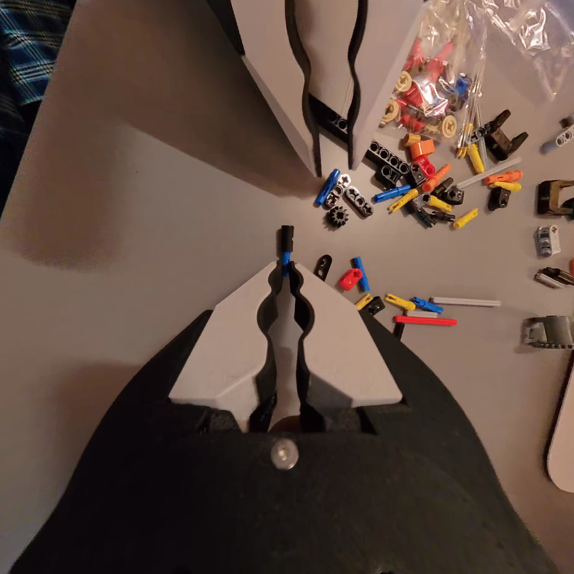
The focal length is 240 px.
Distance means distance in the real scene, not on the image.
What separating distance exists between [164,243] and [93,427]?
117 mm

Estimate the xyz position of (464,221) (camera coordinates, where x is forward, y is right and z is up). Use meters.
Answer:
(0.167, 0.123, 0.046)

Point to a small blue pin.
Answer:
[286,264]

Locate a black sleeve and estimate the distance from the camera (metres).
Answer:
[287,239], 0.148 metres

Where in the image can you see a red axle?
[425, 320]

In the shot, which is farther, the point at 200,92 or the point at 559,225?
the point at 559,225

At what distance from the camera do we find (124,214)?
140 mm

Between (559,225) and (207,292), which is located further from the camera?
(559,225)

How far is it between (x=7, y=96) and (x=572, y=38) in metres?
0.403

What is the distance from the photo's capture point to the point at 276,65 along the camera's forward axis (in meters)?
0.097

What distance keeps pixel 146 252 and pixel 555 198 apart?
28.3cm

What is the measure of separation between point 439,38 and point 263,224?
16.5 centimetres

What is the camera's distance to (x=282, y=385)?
16.1cm

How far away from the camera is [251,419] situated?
0.158 metres

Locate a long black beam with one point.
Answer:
(338, 124)

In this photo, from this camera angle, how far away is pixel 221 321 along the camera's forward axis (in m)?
0.089

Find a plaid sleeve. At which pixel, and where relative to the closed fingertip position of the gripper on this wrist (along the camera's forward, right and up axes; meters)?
[18, 46], offset (0.031, -0.204, 0.168)

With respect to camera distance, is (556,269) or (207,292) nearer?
(207,292)

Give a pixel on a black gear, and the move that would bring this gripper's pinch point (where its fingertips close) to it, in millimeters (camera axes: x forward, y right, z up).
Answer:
(337, 215), offset (2, 32, 31)

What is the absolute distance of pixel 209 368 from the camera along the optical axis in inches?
2.81

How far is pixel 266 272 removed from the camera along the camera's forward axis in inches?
4.72

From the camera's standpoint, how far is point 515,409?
7.47 inches

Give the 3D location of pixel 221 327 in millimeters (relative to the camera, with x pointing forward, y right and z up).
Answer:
(86, -24, -14)
